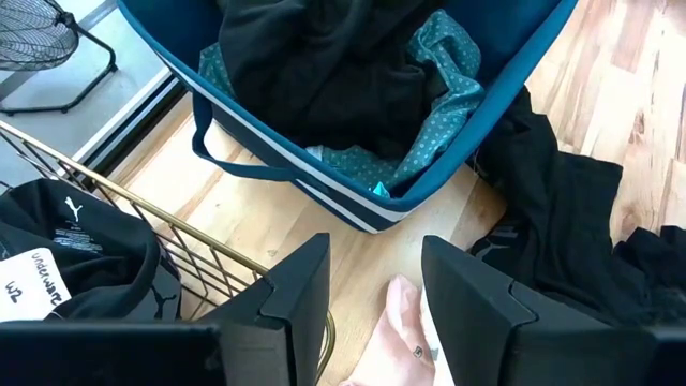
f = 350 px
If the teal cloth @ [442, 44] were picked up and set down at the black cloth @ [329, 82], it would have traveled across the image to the left.
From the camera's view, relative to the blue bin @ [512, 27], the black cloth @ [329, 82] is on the left.
